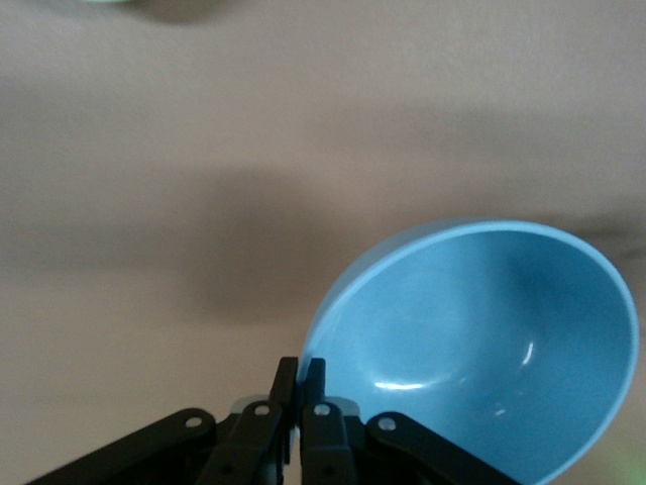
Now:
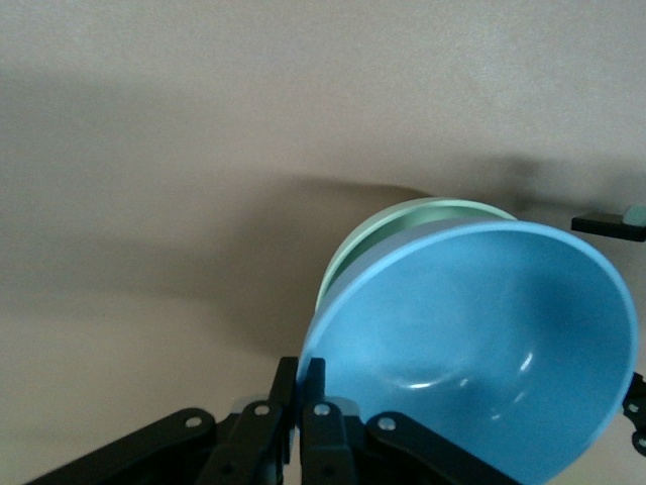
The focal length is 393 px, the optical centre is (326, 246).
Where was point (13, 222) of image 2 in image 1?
[218, 300]
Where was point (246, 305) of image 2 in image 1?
hidden
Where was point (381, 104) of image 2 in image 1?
[464, 195]
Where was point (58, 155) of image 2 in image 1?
[250, 253]
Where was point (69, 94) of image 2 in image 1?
[260, 215]
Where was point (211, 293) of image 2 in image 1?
hidden
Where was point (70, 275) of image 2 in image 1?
[252, 329]
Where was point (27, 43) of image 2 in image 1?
[237, 188]
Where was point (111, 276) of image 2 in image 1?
[280, 327]
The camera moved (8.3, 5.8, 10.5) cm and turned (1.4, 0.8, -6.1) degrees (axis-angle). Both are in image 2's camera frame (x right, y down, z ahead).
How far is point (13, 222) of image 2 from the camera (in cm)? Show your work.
Match in image 1: (218, 300)
Lens distortion: small
With the camera's turn undone = (218, 300) rotated by (-1.4, -0.8, 6.1) degrees = (206, 298)
Disparity in x = 206 - 13 = 193 px
Pixels from centre = 206 - 326 = -120 px
Depth = (focal length · move right - pixels from centre · move ahead) / disparity = (393 · 8.3 - (-120) · 10.5) / 193 = (3261.9 - (-1260)) / 193 = 4521.9 / 193 = 23.4 cm
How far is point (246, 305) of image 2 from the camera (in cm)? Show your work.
Match in image 1: hidden, so can't triangulate
Estimated depth ≈ 26.4 cm
